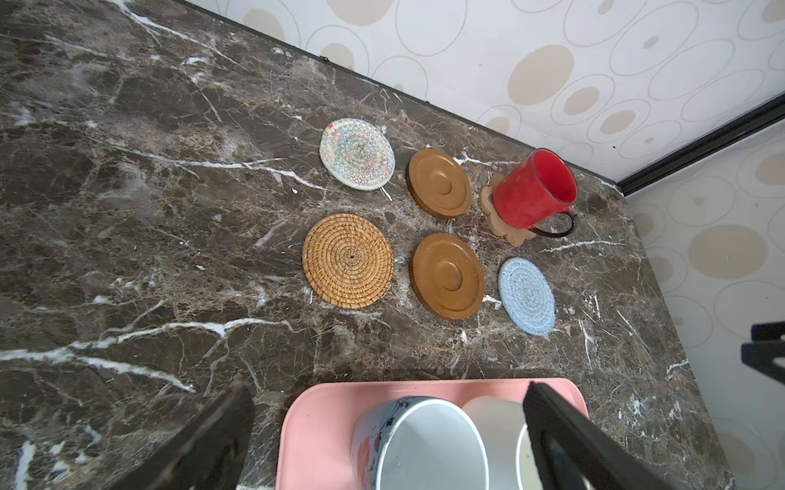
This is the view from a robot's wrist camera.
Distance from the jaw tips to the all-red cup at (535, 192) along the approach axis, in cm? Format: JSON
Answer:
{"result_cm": 30.5}
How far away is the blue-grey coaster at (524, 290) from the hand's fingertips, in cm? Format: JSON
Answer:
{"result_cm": 37.2}
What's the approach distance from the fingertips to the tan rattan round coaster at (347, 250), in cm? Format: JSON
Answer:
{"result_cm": 21.9}
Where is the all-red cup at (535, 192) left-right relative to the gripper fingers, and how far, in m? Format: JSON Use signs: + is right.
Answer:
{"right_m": 0.206}
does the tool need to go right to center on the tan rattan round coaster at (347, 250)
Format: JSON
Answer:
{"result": false}
